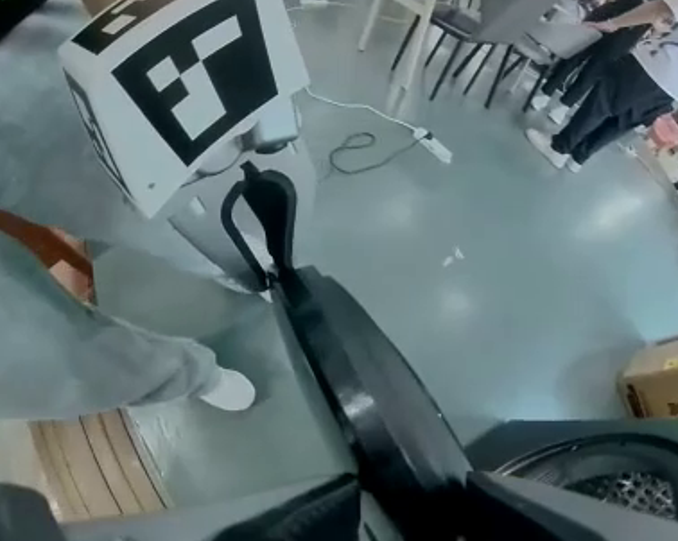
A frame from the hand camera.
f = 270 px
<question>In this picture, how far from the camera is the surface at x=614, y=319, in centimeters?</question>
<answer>Close to 88.5 centimeters.</answer>
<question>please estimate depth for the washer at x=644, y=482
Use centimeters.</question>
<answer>It's roughly 16.1 centimeters from the lens.</answer>
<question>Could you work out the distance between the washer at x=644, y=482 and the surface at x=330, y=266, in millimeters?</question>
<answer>They're about 972 millimeters apart.</answer>
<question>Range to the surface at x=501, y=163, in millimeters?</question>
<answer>The depth is 1252 millimeters.</answer>
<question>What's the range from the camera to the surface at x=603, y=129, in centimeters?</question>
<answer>The depth is 102.8 centimeters.</answer>
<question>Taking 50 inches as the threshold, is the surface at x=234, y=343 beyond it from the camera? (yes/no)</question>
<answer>no</answer>
